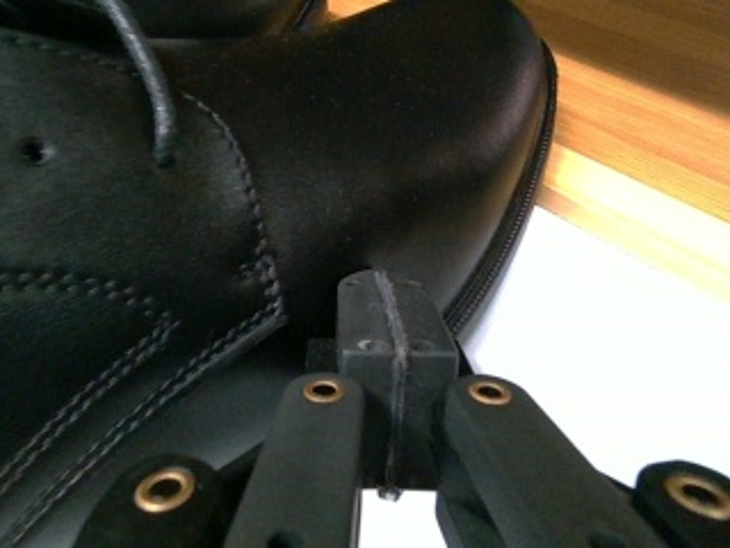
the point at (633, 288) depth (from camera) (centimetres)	15.0
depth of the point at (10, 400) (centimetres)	8.1
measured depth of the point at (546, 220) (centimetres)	16.6
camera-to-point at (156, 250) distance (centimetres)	8.1
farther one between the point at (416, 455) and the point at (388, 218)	point at (388, 218)
